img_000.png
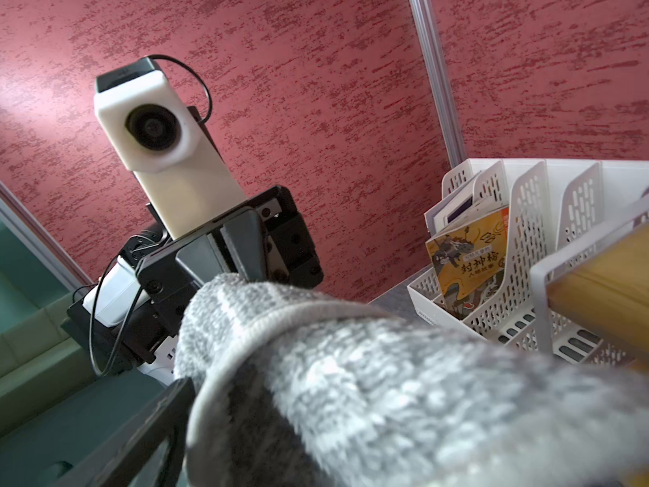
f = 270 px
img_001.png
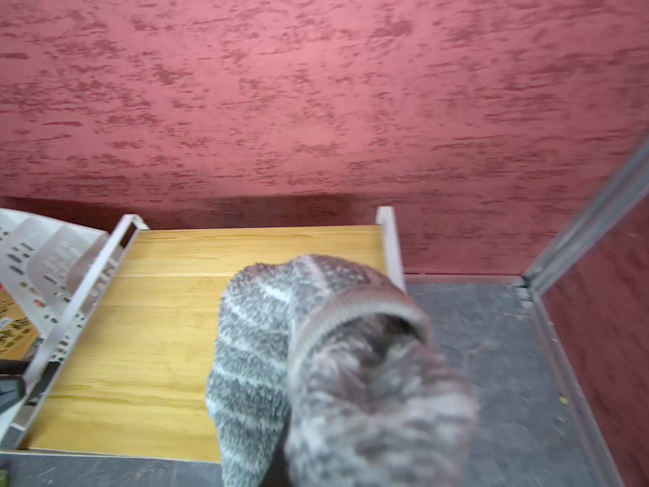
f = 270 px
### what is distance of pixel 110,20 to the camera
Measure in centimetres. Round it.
30

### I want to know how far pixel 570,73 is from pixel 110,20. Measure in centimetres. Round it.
53

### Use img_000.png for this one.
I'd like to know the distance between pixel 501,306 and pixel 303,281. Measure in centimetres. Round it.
54

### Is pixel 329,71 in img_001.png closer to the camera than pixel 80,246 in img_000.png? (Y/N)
Y

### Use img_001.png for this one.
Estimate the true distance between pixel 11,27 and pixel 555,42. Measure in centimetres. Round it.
62

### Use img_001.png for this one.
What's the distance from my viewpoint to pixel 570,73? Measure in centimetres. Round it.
32

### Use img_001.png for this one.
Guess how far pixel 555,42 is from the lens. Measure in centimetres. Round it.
30

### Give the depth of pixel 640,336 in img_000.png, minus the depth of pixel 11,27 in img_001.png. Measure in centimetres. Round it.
-13

